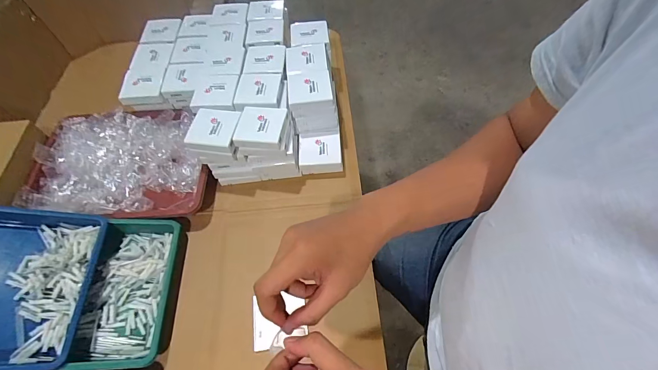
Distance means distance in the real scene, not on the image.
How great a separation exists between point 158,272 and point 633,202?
0.621 metres

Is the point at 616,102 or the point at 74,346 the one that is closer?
the point at 616,102

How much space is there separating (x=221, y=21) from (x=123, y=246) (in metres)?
0.529

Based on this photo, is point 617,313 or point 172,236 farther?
point 172,236

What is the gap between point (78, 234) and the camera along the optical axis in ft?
1.815

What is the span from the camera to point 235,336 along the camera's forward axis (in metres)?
0.557

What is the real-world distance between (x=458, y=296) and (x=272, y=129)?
1.329ft

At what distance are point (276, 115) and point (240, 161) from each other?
0.113 meters

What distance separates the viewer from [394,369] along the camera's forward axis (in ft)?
3.762

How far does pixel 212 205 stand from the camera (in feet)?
2.155

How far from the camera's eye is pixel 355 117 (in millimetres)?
1958

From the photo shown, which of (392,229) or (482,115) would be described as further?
(482,115)

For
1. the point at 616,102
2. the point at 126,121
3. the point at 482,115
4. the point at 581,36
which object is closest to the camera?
the point at 616,102

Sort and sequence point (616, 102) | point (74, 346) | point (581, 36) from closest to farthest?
point (616, 102) < point (581, 36) < point (74, 346)

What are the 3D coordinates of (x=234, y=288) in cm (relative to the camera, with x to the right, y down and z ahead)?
(-16.9, 18.6, 58.2)

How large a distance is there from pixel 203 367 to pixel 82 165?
470 millimetres

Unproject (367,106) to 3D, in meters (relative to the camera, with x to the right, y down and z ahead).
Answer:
(0.235, -0.479, 1.985)

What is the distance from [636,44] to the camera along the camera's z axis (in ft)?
0.703

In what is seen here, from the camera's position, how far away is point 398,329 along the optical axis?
120.5cm

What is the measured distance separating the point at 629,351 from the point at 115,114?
33.07 inches

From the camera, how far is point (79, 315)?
0.501m

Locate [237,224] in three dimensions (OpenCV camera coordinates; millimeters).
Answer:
(-176, 77, 627)

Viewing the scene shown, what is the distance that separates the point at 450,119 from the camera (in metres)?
1.736
